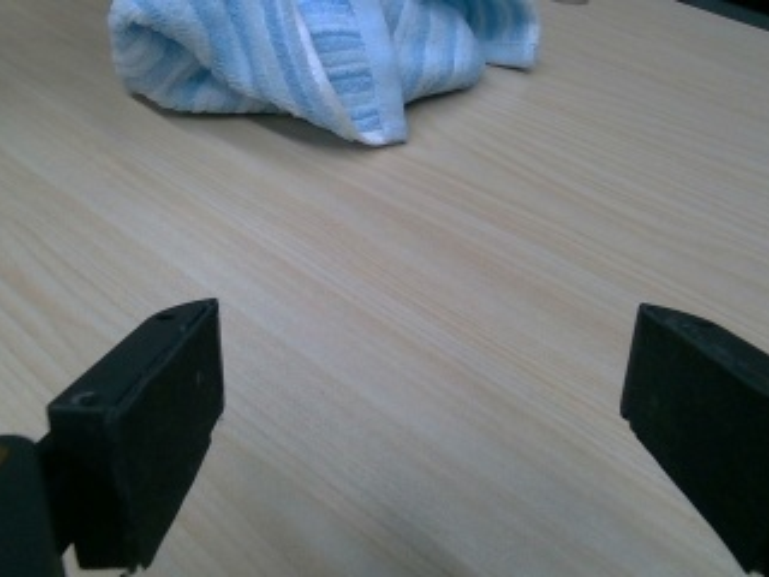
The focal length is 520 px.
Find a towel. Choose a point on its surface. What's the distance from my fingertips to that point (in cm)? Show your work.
Where the fingertips would meet: pixel (412, 318), depth ≈ 11.2 cm
Towel: pixel (328, 61), depth ≈ 22.8 cm
Forward = object depth − fingertip depth = 22.8 − 11.2 = 11.6 cm
Right of the fingertips ≈ -2.8 cm
Down from the fingertips ≈ -10.6 cm
Total distance = √(forward² + right² + down²) = √(11.6² + (-2.8)² + (-10.6)²) = 16.0 cm
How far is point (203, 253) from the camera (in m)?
0.187
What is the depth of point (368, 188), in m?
0.224
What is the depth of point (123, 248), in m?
0.184
